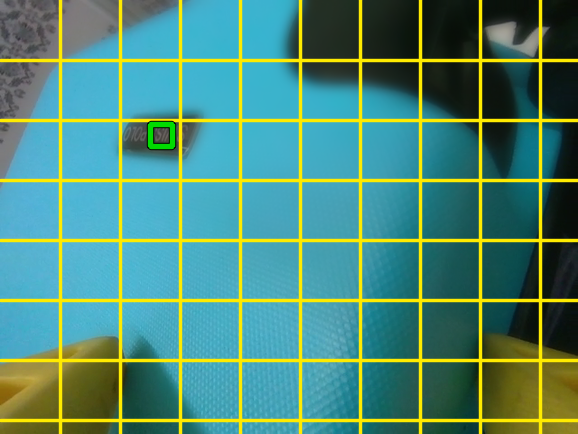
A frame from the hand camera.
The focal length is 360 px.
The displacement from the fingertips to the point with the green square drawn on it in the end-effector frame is 5 cm left, 5 cm up and 6 cm forward.
